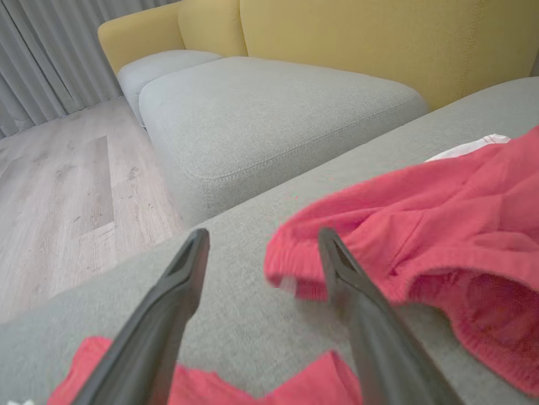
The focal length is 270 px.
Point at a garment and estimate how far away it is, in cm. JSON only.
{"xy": [464, 236], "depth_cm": 15.2}
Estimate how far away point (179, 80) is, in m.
1.019
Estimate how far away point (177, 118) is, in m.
0.689
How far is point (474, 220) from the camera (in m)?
0.157
